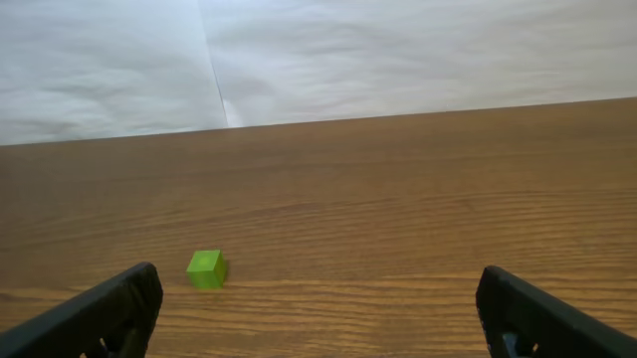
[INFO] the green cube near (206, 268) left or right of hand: left
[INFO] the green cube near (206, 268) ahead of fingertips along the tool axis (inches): 5
